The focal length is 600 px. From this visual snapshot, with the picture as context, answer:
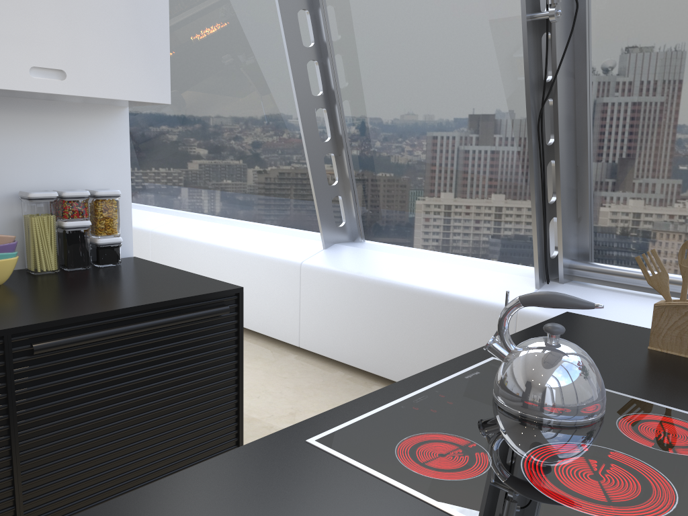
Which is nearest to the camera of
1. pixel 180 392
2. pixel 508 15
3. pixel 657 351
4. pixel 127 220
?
pixel 657 351

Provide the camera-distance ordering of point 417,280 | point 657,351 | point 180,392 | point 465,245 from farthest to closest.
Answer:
point 465,245, point 417,280, point 180,392, point 657,351

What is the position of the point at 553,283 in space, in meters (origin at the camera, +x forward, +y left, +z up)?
(3.03, -1.06, -0.13)

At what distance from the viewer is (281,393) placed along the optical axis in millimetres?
3369

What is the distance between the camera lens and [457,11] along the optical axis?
3059 millimetres

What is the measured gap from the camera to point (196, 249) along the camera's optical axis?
4.74 meters

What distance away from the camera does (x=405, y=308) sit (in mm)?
3341

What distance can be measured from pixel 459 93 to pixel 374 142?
71 centimetres

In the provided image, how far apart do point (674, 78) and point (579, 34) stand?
447 mm

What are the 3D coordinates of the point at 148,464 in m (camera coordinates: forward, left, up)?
(2.00, 0.66, -0.69)

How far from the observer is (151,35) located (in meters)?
2.28

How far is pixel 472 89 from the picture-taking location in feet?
10.4

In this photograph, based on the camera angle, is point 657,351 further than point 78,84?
No

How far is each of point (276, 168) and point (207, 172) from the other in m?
0.96

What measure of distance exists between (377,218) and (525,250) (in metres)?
1.07

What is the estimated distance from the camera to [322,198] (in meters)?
3.95

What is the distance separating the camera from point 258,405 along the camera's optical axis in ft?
10.5

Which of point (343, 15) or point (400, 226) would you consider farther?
point (400, 226)

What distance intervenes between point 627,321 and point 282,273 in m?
2.20

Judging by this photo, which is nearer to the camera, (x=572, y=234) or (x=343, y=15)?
(x=572, y=234)

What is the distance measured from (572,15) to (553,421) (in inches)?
84.8

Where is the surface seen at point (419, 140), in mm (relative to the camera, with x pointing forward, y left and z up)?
(3537, -449, 700)

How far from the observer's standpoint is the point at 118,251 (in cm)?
250
